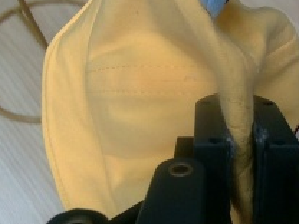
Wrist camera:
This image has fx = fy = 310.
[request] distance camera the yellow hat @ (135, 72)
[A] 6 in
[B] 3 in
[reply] [A]
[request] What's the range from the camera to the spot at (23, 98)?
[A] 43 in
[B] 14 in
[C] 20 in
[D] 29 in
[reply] [B]
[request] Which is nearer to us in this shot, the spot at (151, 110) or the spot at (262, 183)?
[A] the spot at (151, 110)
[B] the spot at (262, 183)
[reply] [B]
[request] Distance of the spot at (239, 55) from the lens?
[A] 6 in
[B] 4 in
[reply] [B]
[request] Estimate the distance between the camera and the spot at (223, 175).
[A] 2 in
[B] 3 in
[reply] [B]
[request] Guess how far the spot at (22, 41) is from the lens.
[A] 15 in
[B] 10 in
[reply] [A]
